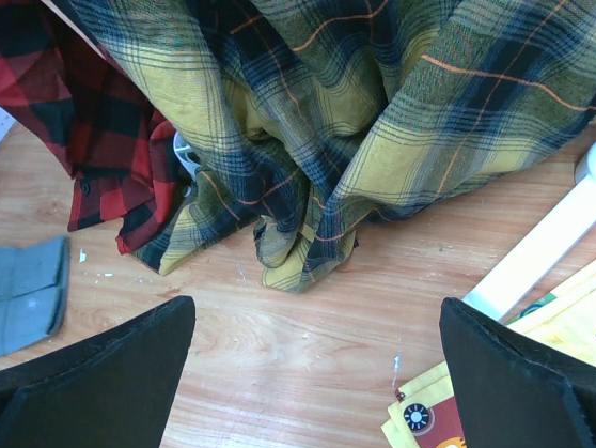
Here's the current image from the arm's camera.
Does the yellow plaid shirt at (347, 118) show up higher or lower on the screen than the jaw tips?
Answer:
In the photo, the yellow plaid shirt at (347, 118) appears higher than the jaw tips.
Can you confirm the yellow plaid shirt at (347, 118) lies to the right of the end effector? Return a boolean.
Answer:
true
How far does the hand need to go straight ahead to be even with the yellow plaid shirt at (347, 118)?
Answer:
Around 183mm forward.
